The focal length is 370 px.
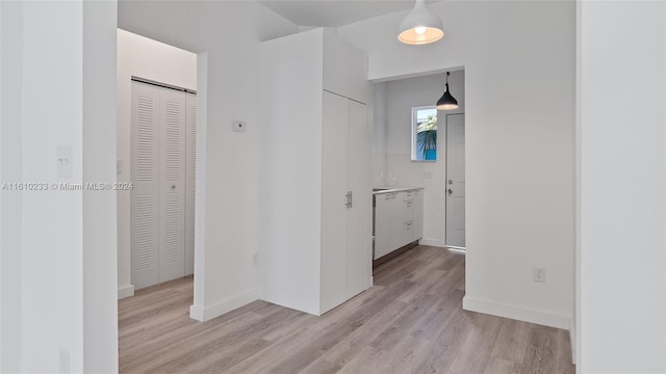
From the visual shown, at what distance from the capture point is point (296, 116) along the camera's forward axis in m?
3.14

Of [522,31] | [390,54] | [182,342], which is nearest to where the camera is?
[182,342]

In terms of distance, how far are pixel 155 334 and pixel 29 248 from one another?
134 centimetres

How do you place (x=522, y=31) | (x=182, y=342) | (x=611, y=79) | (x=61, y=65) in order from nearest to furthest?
(x=611, y=79) → (x=61, y=65) → (x=182, y=342) → (x=522, y=31)

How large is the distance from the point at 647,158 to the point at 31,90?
6.65 ft

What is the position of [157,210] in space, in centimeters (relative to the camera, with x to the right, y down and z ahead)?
(-174, 23, 369)

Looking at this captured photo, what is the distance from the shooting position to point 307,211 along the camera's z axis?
3084mm

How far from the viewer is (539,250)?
2877 mm

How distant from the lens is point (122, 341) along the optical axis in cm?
247

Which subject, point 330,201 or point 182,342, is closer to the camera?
point 182,342

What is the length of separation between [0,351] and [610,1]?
231cm

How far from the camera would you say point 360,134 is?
3.58m

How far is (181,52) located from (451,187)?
4049 mm

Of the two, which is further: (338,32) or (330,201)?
(338,32)

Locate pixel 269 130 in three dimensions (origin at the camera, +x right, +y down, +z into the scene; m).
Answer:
(-0.57, -0.51, 3.30)

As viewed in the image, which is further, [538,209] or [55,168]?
[538,209]

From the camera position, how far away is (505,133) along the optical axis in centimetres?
297

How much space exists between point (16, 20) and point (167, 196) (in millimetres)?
2435

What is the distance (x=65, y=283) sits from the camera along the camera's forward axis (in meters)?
1.33

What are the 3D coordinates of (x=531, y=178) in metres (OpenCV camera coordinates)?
(1.55, -0.07, 2.89)

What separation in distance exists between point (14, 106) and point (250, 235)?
6.62 ft

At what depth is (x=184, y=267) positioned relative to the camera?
398 cm

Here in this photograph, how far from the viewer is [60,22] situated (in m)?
1.32
